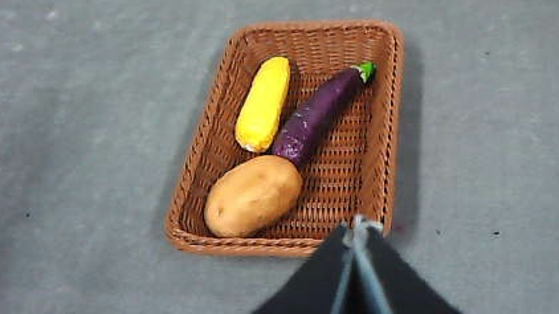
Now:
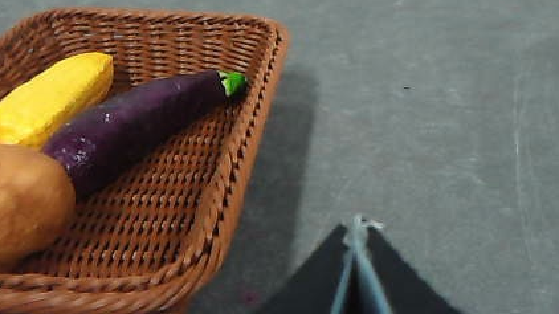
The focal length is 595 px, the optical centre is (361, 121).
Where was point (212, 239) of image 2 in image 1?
[384, 214]
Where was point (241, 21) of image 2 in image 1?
[368, 27]
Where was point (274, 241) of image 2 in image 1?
[407, 190]
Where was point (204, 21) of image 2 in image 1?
[343, 29]
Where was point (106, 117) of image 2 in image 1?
[304, 124]
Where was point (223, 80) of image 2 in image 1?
[361, 73]
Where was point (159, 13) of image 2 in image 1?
[313, 25]
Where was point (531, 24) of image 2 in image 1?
out of view
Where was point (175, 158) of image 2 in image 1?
[341, 135]
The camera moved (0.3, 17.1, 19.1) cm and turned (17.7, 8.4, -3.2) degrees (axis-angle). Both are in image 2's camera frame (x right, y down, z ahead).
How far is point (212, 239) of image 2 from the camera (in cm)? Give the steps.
In image 1: (384, 214)
Lens distortion: small
Corrected for the turn = (384, 214) rotated by (-17.7, -8.4, 3.2) degrees = (282, 419)
Shift in y = 419 - 239 = 180 px
Pixels from centre = 419 - 121 = 298 px
Depth = (focal length * move down - pixels from centre * move ahead) / shift = (595 * 17.1 - 298 * 19.1) / 180 = (10174.5 - 5691.8) / 180 = 4482.7 / 180 = 24.9 cm
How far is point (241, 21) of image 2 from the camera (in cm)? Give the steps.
In image 1: (368, 27)
Lens distortion: small
Corrected for the turn = (368, 27) rotated by (-17.7, -8.4, 3.2) degrees = (280, 211)
Shift in y = 211 - 21 = 190 px
Pixels from centre = 211 - 121 = 90 px
Depth = (focal length * move down - pixels from centre * move ahead) / shift = (595 * 17.1 - 90 * 19.1) / 190 = (10174.5 - 1719) / 190 = 8455.5 / 190 = 44.5 cm
